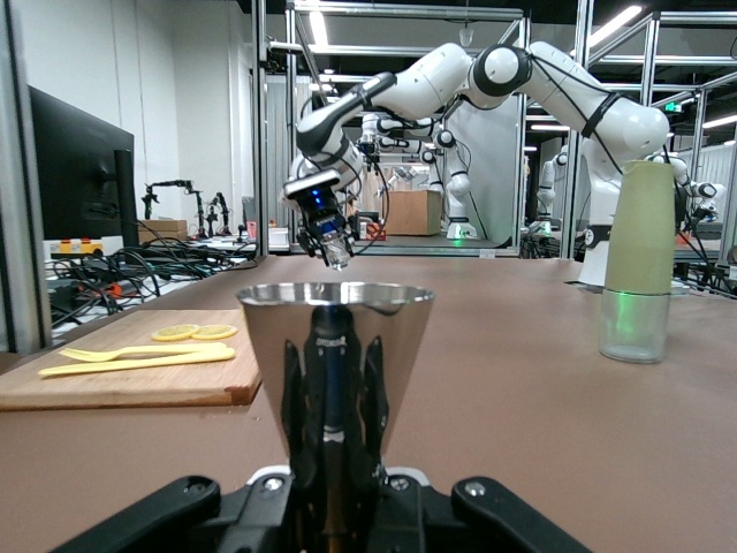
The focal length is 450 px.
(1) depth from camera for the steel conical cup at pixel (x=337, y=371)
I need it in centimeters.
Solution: 9.9
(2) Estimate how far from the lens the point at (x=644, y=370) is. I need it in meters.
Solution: 0.499
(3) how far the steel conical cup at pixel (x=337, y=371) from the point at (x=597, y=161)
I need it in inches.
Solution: 40.7
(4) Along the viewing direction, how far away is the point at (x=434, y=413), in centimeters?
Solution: 39.0
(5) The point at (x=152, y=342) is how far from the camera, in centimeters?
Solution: 52.4
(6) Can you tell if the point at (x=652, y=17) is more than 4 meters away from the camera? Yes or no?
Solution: no
